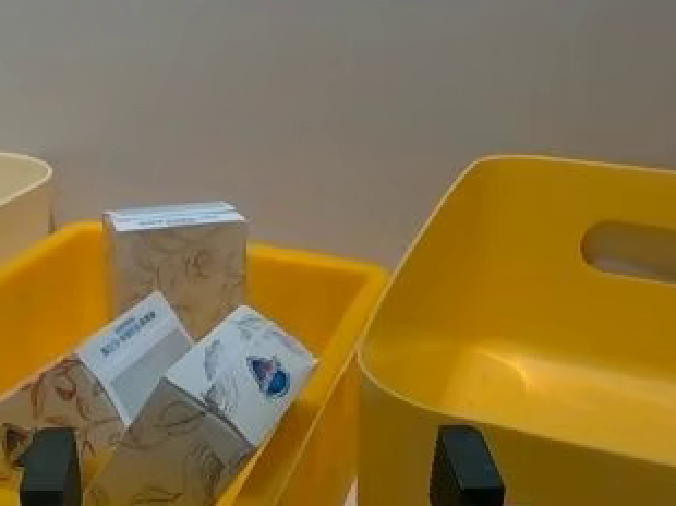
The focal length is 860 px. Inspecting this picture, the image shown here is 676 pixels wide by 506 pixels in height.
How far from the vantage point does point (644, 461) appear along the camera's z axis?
0.656 feet

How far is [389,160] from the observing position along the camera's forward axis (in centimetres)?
49.8

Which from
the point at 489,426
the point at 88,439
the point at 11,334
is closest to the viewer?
the point at 489,426

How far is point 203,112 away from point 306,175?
7.3 centimetres

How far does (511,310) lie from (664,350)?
0.262 feet

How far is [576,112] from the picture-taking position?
467 mm

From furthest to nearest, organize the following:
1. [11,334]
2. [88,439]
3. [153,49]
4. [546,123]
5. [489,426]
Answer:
1. [153,49]
2. [546,123]
3. [11,334]
4. [88,439]
5. [489,426]

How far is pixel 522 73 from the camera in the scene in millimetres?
466

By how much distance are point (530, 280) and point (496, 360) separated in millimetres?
50

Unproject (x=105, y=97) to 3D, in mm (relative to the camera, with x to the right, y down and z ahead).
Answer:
(-146, -99, 529)

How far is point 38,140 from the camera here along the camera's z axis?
1.807 feet

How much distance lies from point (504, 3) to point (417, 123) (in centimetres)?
7.5

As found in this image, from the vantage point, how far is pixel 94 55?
521 mm

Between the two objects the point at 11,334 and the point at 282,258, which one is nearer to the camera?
the point at 11,334

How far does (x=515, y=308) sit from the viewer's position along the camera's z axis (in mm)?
498

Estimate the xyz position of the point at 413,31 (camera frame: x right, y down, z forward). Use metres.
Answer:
(0.038, -0.118, 0.472)

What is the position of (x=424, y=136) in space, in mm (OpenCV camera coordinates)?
(46, -64, 489)

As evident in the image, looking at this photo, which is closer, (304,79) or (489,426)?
(489,426)

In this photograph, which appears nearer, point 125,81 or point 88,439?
point 88,439

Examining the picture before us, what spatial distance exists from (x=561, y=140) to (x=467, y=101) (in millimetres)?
53

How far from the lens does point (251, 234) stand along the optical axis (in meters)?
0.53

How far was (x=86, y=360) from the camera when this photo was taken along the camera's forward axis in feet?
0.91

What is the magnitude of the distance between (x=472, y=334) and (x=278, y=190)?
0.462 feet
